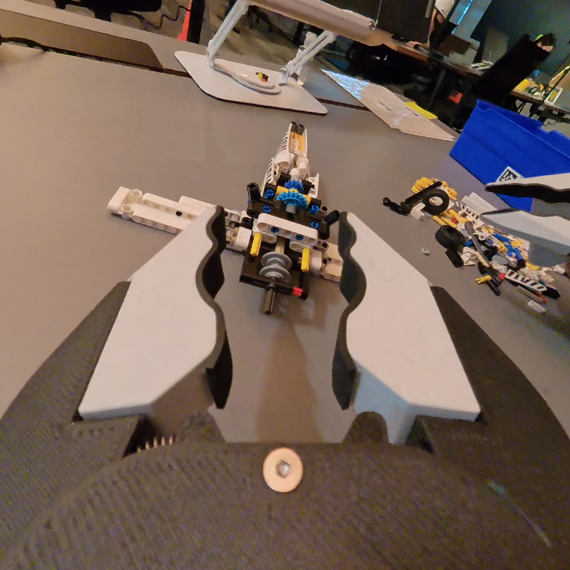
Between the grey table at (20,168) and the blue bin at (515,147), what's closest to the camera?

The grey table.

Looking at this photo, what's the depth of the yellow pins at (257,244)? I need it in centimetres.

18.5 centimetres.

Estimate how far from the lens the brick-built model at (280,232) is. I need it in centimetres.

18.2 centimetres.

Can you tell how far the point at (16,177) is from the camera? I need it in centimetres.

22.2 centimetres.

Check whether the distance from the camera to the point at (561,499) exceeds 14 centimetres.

No.

